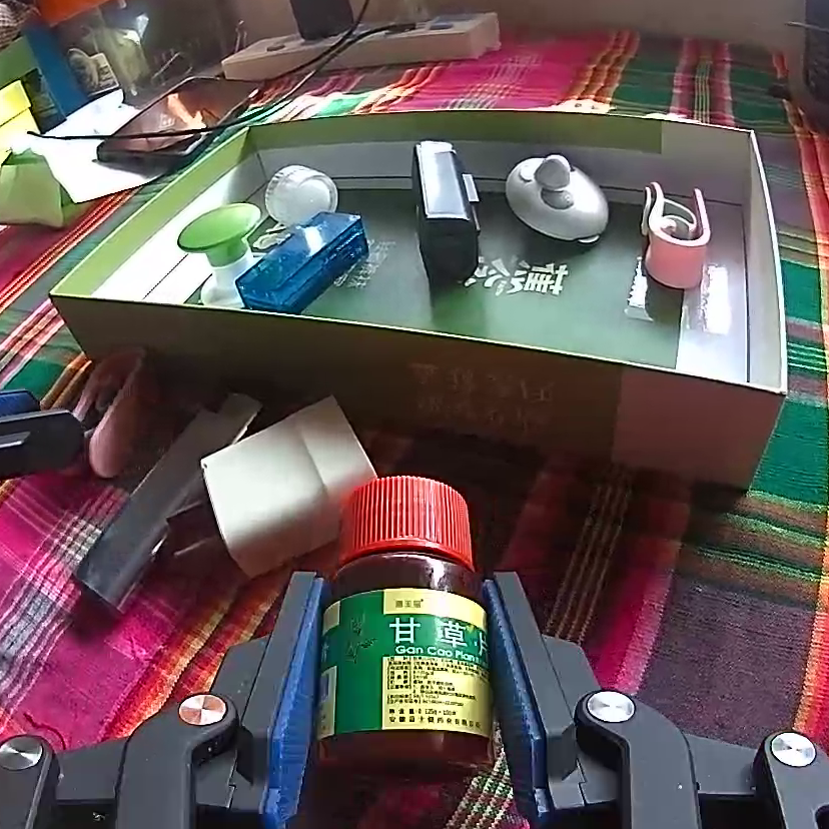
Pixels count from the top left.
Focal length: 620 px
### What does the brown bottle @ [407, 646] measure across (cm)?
2.8 cm

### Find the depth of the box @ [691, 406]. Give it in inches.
4.9 in

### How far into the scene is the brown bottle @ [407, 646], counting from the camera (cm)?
9.4 cm

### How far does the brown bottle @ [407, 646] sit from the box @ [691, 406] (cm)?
8.1 cm

